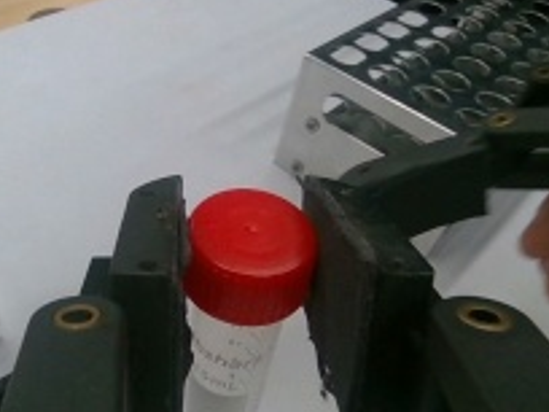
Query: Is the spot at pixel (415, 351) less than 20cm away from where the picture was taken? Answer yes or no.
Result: yes
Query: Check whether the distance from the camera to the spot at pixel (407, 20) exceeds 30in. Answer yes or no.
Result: no
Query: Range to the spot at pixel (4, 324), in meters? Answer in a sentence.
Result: The estimated depth of the spot at pixel (4, 324) from the camera is 0.238m.
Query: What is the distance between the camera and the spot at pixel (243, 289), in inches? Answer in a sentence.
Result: The camera is separated from the spot at pixel (243, 289) by 3.7in.
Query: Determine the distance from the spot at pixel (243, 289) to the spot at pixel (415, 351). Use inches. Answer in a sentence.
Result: The distance separating the spot at pixel (243, 289) and the spot at pixel (415, 351) is roughly 1.1in.
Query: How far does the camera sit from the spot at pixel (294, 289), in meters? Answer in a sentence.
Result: The spot at pixel (294, 289) lies at roughly 0.098m from the camera.
